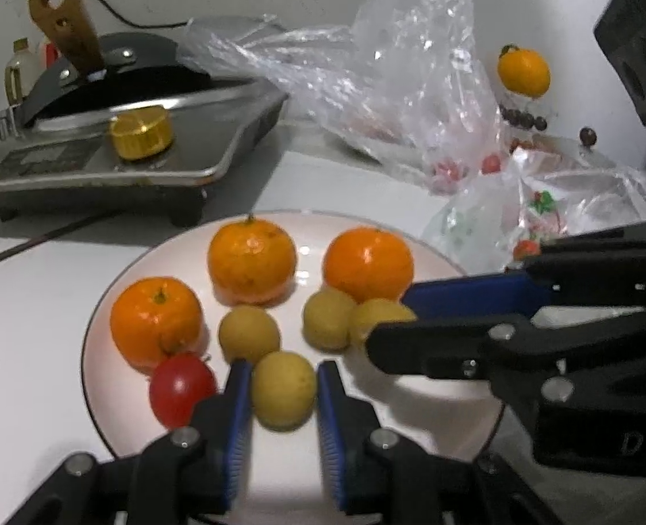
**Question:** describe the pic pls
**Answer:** Black gripper jaws reach over a white plate holding oranges, a red tomato and small yellow-brown fruits, with a cooker and clear plastic bags behind it.

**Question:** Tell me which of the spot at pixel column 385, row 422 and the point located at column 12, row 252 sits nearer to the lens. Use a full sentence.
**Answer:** Between the spot at pixel column 385, row 422 and the point located at column 12, row 252, the one more in the foreground is the spot at pixel column 385, row 422.

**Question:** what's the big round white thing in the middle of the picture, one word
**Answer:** plate

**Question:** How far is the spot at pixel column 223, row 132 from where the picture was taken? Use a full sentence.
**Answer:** The spot at pixel column 223, row 132 lies at roughly 20.7cm from the camera.

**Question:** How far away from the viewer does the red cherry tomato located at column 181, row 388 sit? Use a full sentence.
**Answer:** The red cherry tomato located at column 181, row 388 has a depth from the camera of 10.3cm.

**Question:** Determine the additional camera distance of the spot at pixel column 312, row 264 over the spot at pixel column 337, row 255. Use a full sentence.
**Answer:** With the spot at pixel column 337, row 255 set to zero depth, the spot at pixel column 312, row 264 sits at 3.8cm.

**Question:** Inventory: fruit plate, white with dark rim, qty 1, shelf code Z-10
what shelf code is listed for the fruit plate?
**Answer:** The shelf code is Z-10.

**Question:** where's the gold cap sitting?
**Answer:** on the front of the cooker

